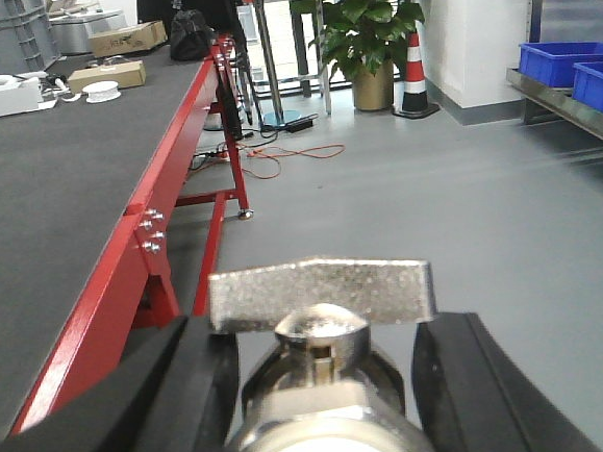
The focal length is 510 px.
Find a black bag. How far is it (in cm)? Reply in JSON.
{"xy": [190, 32], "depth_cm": 196.9}
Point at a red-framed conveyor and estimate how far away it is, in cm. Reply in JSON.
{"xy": [69, 182], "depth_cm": 104.8}
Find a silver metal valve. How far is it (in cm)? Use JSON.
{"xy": [319, 292], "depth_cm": 10.5}
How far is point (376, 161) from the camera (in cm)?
276.6
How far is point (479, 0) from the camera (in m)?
2.754
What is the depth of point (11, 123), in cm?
149.1
